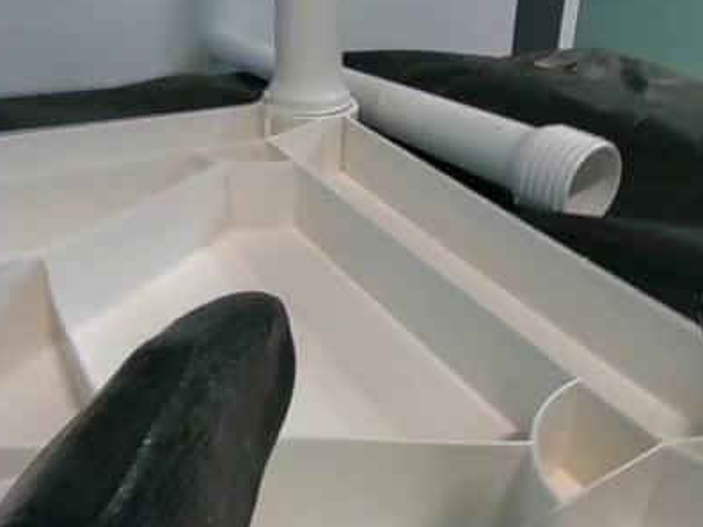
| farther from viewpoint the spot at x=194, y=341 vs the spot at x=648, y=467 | The spot at x=648, y=467. |
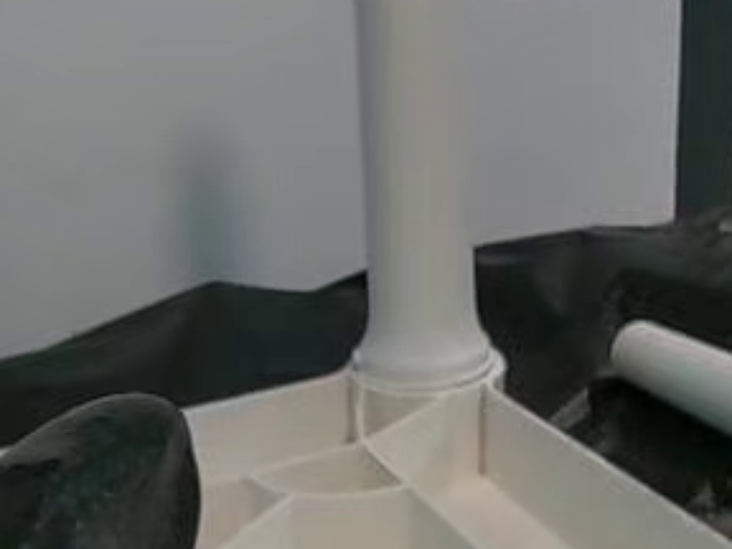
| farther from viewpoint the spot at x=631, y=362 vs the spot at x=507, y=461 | The spot at x=631, y=362. |
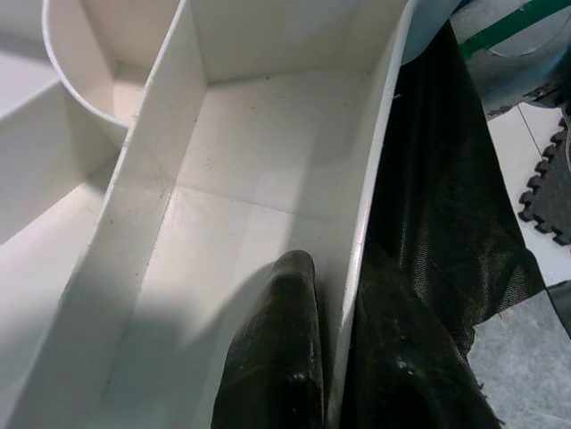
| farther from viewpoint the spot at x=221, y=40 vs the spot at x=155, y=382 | The spot at x=221, y=40. |
